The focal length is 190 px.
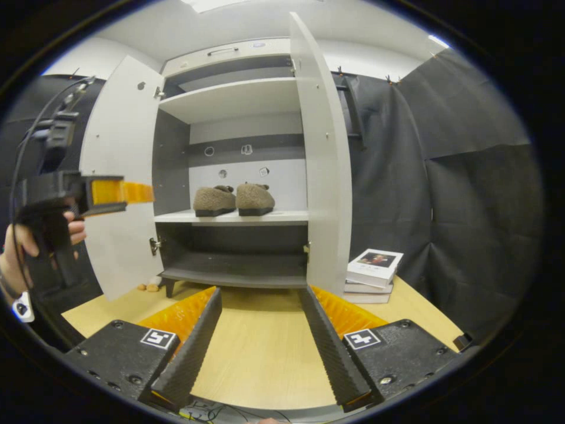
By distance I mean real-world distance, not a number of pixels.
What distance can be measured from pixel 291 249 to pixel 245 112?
65.1 cm

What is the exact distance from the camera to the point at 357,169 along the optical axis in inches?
37.16

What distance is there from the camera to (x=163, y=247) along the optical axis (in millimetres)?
525

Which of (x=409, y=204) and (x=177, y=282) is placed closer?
(x=177, y=282)

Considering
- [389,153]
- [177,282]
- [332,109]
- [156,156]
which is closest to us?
[332,109]

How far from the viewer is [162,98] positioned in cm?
44.5

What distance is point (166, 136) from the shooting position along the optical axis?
0.536m

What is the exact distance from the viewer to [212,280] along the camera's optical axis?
0.458 metres

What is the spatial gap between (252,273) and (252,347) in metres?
0.247

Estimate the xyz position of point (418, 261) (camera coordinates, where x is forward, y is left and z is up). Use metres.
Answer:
(0.971, -0.919, -0.354)

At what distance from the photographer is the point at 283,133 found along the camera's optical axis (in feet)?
2.313

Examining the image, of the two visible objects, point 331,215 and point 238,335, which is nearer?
point 331,215

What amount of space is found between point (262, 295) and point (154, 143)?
679 millimetres

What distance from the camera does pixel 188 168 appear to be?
2.405 ft

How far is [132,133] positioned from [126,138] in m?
0.029

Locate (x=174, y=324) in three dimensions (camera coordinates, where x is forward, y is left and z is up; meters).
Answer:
(0.077, 0.060, -0.074)

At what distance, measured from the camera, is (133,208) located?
0.396 meters

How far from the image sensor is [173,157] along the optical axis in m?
0.603

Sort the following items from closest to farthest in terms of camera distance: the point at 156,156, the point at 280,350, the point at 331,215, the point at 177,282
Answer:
the point at 331,215 → the point at 280,350 → the point at 156,156 → the point at 177,282

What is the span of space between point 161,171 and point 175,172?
0.090 meters

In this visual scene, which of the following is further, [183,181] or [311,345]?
[183,181]

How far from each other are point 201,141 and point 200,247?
529 millimetres

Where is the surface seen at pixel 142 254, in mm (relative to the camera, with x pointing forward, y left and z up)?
(418, 395, -136)
